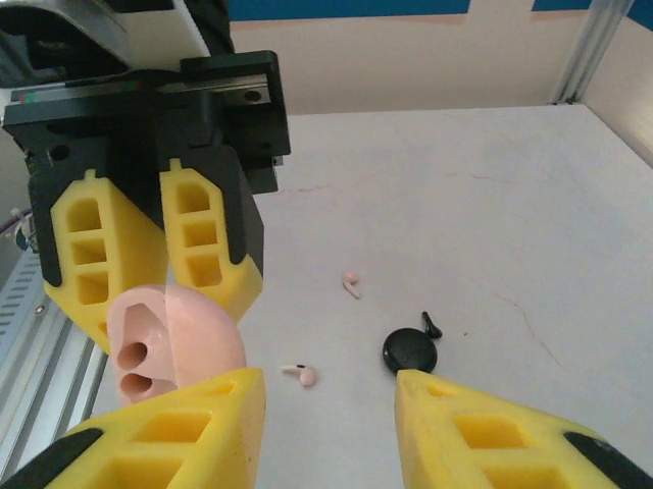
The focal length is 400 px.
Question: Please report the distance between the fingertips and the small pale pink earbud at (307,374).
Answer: 0.27 metres

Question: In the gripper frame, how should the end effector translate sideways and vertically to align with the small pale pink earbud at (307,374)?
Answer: left 0.02 metres, then down 0.19 metres

